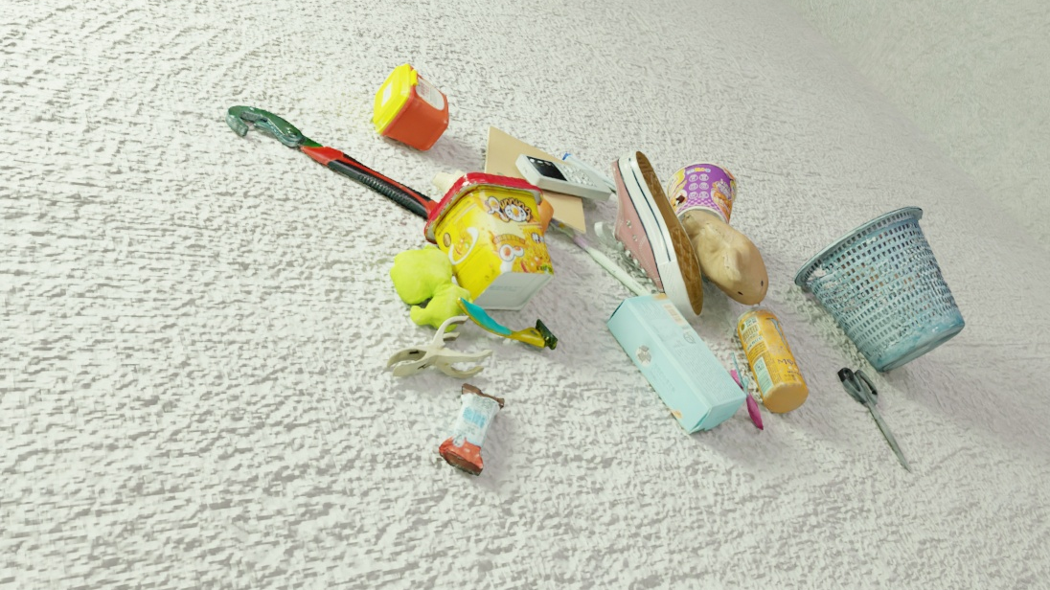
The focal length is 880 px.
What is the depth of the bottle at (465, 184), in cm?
107.1
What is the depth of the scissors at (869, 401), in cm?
124.2
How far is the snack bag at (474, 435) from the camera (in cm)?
80.2
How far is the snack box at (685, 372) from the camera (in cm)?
103.6
